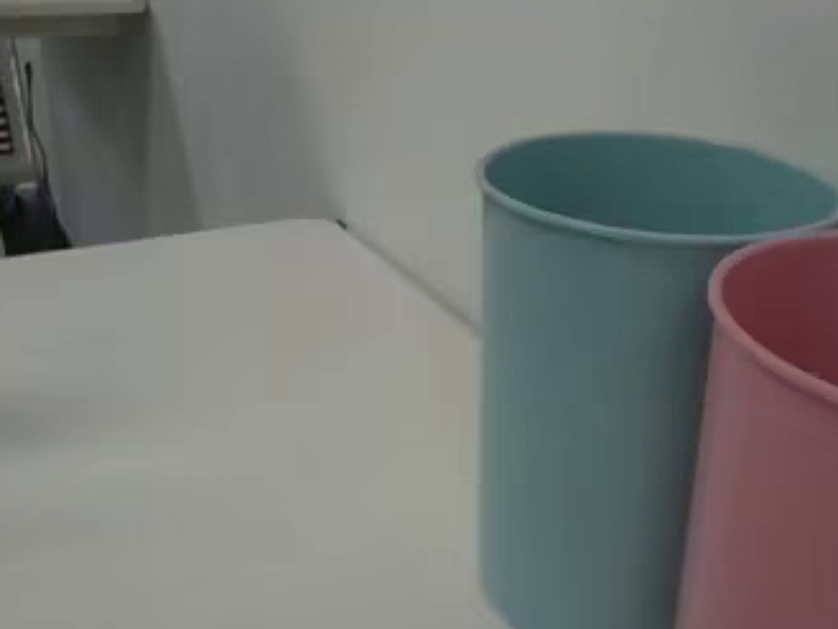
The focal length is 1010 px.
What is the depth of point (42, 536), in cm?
55.2
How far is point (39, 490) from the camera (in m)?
0.59
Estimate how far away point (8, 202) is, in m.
3.22
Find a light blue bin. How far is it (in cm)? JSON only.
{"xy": [594, 281], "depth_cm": 39.3}
